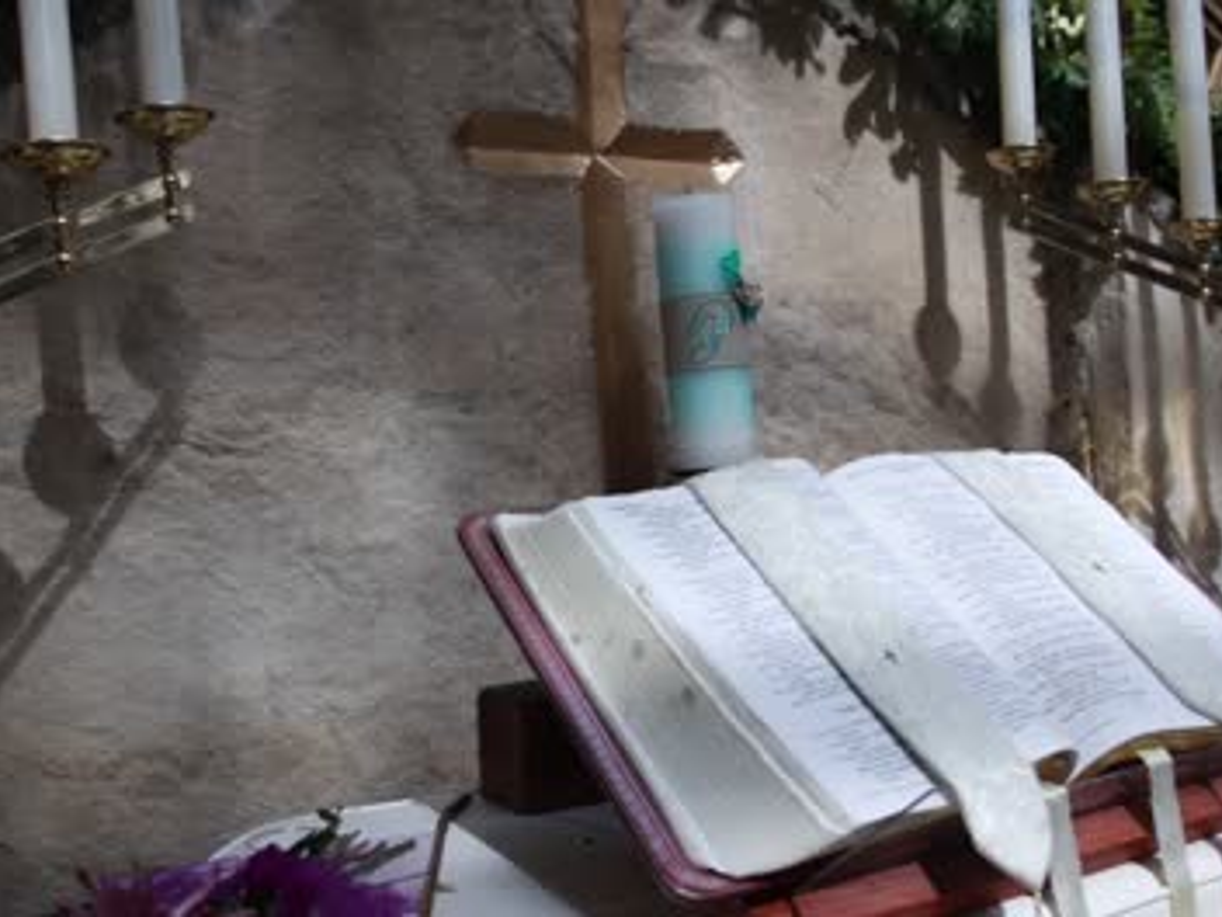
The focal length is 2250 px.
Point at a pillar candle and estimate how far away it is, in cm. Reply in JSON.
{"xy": [702, 335], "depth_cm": 168.6}
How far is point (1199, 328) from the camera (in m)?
2.27
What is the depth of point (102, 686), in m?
1.67
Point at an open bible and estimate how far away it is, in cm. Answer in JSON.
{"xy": [883, 647], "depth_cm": 137.2}
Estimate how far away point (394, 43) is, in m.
1.83
